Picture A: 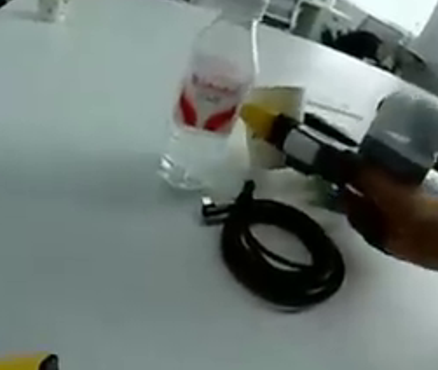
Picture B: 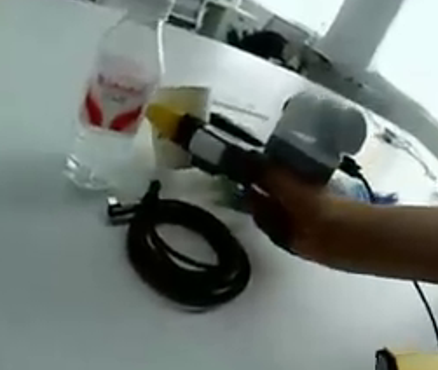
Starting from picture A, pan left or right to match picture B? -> Right.
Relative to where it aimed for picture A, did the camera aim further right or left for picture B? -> Right.
